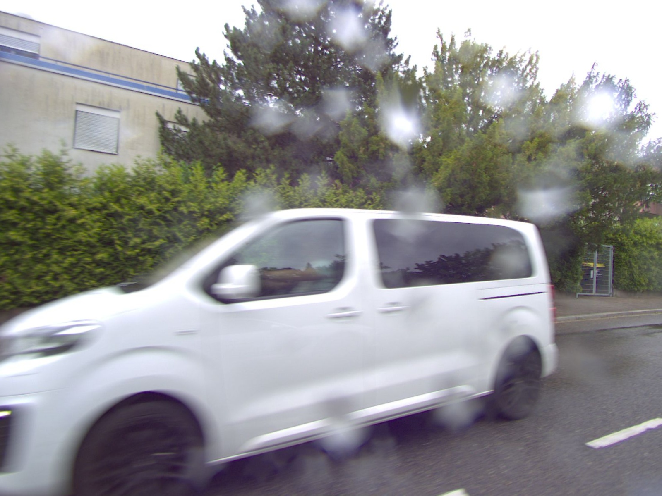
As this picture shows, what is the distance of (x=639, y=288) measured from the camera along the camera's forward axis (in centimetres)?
1784

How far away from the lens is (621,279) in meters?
17.0

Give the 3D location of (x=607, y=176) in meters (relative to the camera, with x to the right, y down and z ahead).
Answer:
(7.58, -1.89, 11.00)

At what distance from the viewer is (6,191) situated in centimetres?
751

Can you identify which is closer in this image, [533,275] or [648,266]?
[533,275]

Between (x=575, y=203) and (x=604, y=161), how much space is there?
171cm

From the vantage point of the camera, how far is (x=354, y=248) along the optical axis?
327 cm

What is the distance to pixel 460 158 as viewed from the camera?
33.5 feet

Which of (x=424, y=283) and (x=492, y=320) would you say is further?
(x=492, y=320)

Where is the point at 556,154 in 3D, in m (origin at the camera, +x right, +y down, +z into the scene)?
(6.02, -2.40, 10.74)

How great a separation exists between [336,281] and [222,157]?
11016 millimetres

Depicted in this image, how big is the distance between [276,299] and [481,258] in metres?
1.96

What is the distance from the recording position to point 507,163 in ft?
34.3

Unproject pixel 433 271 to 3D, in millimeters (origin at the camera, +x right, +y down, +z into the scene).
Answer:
(863, 193, 3404)

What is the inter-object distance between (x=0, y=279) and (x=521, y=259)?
8.52 meters

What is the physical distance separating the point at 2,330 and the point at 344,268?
7075 mm

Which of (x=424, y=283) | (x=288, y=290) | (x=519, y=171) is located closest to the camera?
(x=288, y=290)

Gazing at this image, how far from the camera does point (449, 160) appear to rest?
9.66m

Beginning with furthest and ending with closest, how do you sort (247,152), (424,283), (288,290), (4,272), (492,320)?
(247,152) → (4,272) → (492,320) → (424,283) → (288,290)

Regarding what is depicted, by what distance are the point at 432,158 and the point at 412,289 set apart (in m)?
8.09

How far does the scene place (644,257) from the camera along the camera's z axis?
17366 mm

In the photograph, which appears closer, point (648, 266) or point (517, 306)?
point (517, 306)

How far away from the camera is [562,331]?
13.8ft
